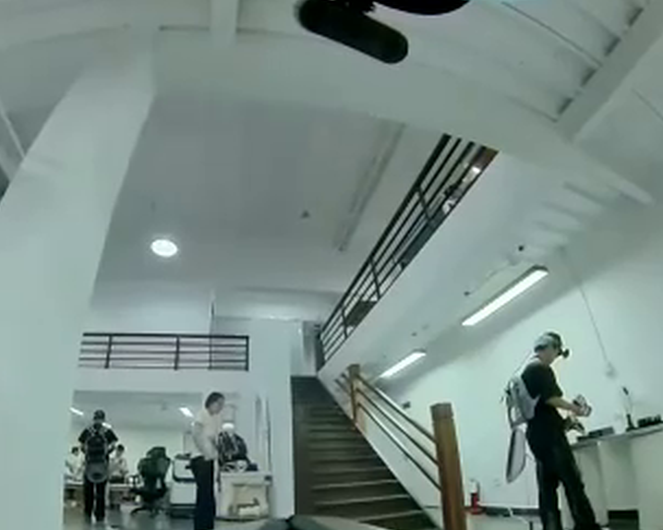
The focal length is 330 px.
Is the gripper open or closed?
It isn't possible to tell, because the gripper's jaws can't be clearly seen in the photo.

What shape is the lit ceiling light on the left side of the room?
Round

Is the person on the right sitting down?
No, they are standing.

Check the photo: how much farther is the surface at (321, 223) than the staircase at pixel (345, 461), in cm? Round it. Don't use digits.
three hundred fifty-four centimetres

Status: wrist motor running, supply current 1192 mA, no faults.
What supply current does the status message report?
1192 mA

